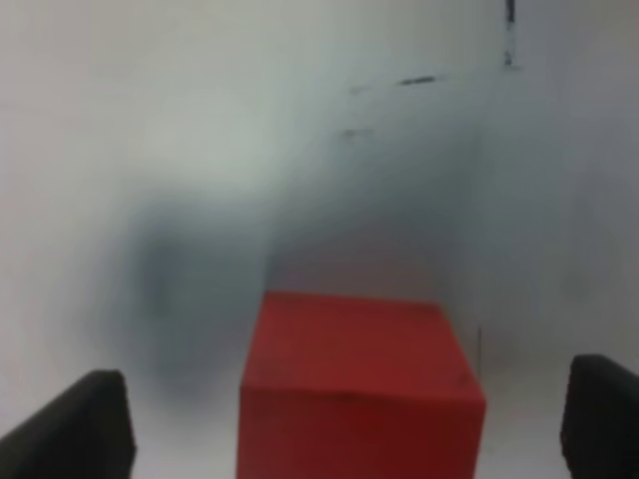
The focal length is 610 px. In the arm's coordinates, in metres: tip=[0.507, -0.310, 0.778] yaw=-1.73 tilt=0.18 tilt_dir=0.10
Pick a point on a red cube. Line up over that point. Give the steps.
Red cube: pixel (359, 383)
Where the gripper would land: (334, 391)
Offset right in the picture ≈ 0.004 m
Offset up in the picture ≈ 0.010 m
Picture right, in the arm's axes = (cos(yaw), sin(yaw)) = (cos(-1.73), sin(-1.73)) = (-0.159, -0.987)
Picture up, in the arm's axes = (-sin(yaw), cos(yaw)) = (0.987, -0.159)
Move = offset right · picture right + offset up · picture up = 0.004 · (-0.159, -0.987) + 0.010 · (0.987, -0.159) = (0.009, -0.006) m
New position = tip + move = (0.507, -0.310) + (0.009, -0.006) = (0.516, -0.316) m
Distance to move = √(0.009² + (-0.006)²) = 0.011 m
Lined up to begin with (within 0.02 m)? 0.011 < 0.02, so yes
